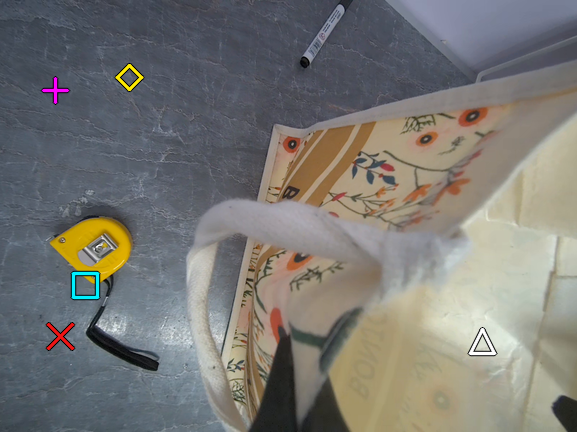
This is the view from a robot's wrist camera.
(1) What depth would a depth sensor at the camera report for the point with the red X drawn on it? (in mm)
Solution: Approx. 264 mm.
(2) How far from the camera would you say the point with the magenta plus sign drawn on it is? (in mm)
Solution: Approx. 245 mm.
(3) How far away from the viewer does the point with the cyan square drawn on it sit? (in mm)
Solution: Approx. 268 mm.
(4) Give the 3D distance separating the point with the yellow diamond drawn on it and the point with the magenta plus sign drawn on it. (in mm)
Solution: Approx. 68 mm.
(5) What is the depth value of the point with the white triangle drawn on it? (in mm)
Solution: Approx. 234 mm.
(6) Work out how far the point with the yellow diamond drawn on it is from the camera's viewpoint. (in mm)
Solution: Approx. 267 mm.
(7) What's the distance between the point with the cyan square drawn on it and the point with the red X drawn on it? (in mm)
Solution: Approx. 55 mm.
